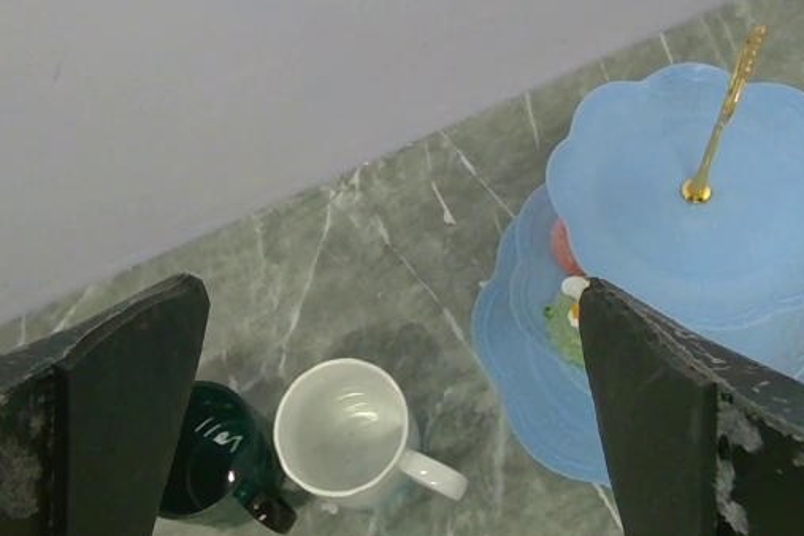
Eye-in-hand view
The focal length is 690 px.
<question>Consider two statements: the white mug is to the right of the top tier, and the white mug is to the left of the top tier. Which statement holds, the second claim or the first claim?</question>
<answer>the second claim</answer>
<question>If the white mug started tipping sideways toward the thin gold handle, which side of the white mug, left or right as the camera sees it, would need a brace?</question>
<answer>right</answer>
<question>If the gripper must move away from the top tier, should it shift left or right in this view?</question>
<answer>left</answer>
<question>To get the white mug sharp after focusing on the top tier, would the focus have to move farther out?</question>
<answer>yes</answer>
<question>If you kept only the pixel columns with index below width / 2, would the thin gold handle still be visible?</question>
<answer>no</answer>
